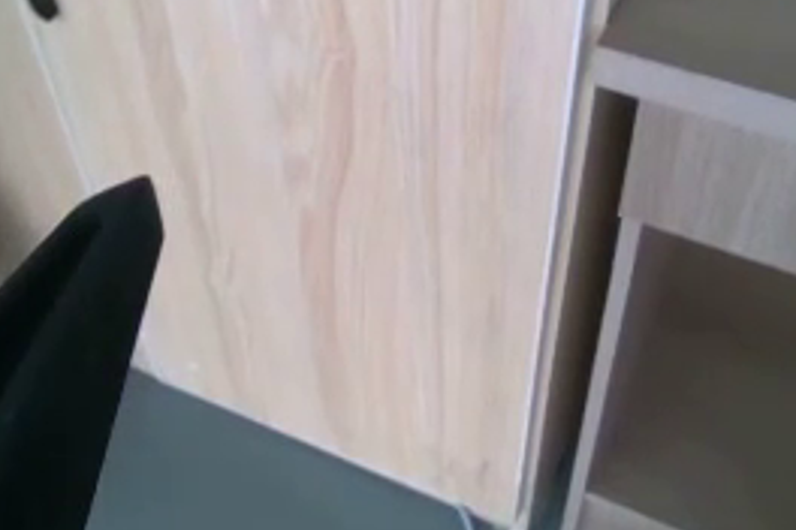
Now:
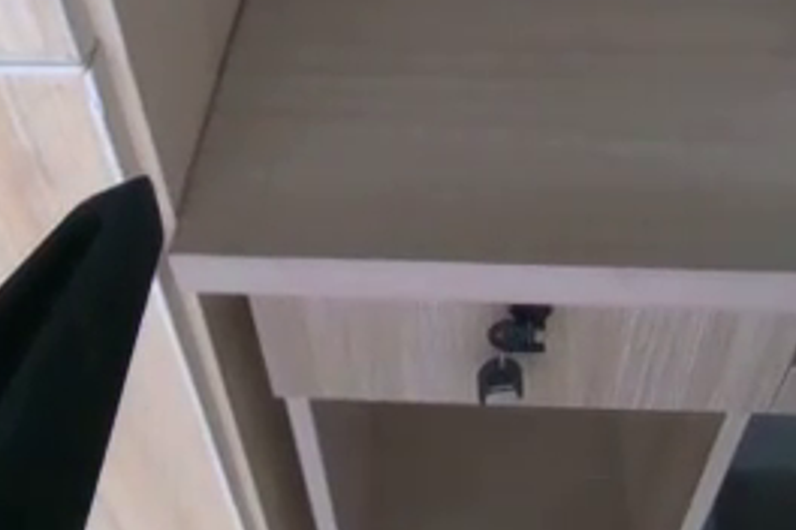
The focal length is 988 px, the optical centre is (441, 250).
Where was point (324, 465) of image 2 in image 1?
[625, 305]
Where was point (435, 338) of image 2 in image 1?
[782, 190]
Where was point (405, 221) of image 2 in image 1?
[795, 73]
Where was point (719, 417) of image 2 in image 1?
out of view
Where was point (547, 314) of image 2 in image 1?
out of view
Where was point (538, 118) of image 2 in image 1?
out of view
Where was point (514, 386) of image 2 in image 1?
out of view
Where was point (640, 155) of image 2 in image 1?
out of view
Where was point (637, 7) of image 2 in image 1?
out of view
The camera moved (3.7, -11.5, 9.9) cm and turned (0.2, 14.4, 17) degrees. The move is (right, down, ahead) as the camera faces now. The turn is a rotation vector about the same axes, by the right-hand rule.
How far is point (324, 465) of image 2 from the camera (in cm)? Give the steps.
In image 1: (625, 305)
Lens distortion: small
Without the rotation = (625, 305) rotated by (-0.2, -14.4, -17) degrees = (386, 289)
Disparity in y = 289 − 465 = -176 px
Pixels from centre = 289 − 250 = 39 px
Depth = (focal length × move down − pixels from centre × move ahead) / disparity = (988 × (-11.5) − 39 × 9.9) / (-176) = (-11362 − 386.1) / (-176) = -11748.1 / (-176) = 66.8 cm
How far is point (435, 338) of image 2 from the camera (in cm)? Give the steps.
In image 1: (782, 190)
Lens distortion: small
Without the rotation = (782, 190) rotated by (-0.2, -14.4, -17) degrees = (495, 140)
Disparity in y = 140 − 338 = -198 px
Pixels from centre = 140 − 250 = -110 px
Depth = (focal length × move down − pixels from centre × move ahead) / disparity = (988 × (-11.5) − (-110) × 9.9) / (-198) = (-11362 − (-1089)) / (-198) = -10273 / (-198) = 51.9 cm
